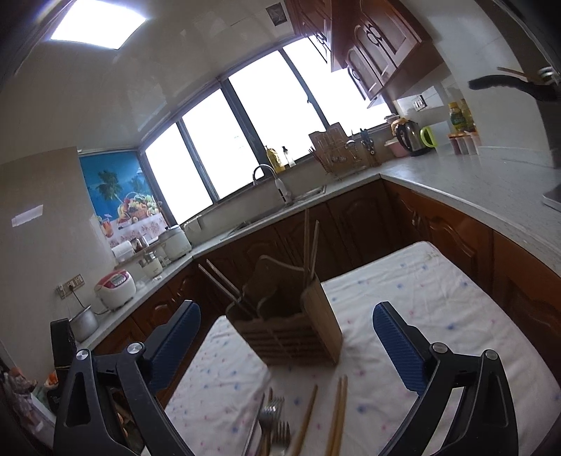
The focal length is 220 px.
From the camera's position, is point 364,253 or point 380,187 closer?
point 380,187

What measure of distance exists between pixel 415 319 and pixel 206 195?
86.84 inches

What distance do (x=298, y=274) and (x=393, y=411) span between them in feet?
0.776

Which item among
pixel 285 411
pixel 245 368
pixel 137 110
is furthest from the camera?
pixel 137 110

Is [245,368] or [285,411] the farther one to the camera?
[245,368]

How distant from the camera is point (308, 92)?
62.90 inches

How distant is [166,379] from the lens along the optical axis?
0.065 meters

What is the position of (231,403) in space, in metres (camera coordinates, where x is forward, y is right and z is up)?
(0.286, -0.091, -0.280)

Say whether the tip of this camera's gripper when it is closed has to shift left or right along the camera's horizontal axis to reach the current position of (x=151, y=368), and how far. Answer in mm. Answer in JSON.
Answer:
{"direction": "left", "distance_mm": 50}

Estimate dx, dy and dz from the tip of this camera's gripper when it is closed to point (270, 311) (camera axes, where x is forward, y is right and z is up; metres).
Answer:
(0.174, -0.022, -0.067)

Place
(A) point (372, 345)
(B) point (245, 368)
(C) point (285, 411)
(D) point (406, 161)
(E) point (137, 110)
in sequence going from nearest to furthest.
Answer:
(C) point (285, 411) < (A) point (372, 345) < (B) point (245, 368) < (D) point (406, 161) < (E) point (137, 110)

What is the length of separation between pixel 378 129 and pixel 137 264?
2.196m

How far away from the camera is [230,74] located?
63.59 inches

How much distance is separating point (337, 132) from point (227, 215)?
1232 mm

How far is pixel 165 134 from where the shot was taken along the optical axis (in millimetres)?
1975

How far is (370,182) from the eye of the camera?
1124 millimetres

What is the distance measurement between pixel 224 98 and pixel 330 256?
1796mm

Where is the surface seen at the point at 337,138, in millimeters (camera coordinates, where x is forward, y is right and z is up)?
(1430, 390, 748)

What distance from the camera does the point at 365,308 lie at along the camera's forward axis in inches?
14.76

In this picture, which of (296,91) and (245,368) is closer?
(245,368)

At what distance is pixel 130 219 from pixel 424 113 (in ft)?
8.834

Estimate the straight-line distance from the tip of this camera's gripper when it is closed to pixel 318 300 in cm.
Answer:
17.3

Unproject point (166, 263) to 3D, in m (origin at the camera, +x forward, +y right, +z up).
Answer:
(1.780, -1.091, -0.215)

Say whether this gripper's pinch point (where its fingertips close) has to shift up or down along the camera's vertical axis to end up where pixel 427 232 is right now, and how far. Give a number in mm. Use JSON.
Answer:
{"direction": "up", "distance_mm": 66}

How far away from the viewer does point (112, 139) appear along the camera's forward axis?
4.943ft

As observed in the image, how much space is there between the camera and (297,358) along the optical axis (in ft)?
1.024

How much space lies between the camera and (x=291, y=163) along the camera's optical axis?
67.70 inches
